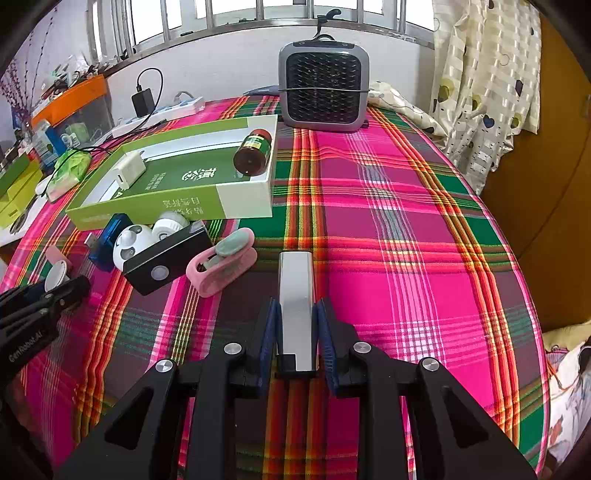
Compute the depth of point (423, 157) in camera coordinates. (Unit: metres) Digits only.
0.247
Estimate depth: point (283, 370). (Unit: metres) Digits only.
0.102
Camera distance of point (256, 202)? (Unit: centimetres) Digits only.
16.4
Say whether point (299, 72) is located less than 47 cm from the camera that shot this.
yep
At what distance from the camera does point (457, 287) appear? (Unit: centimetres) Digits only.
13.0
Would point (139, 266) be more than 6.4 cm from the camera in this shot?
yep
